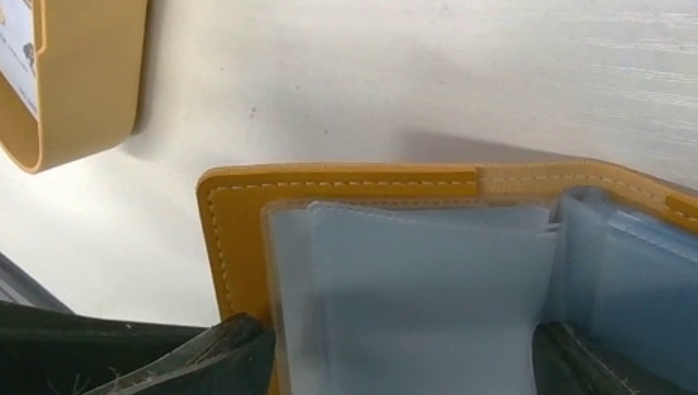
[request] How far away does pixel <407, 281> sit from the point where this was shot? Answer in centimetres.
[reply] approximately 13.7 cm
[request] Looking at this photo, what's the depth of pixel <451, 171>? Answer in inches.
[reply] approximately 5.3 in
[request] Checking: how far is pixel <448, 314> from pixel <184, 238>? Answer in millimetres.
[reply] approximately 188 mm
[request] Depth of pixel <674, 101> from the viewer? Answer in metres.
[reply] approximately 0.119 m
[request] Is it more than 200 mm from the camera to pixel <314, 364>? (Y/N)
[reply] N
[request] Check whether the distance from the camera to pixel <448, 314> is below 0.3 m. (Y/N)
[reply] Y
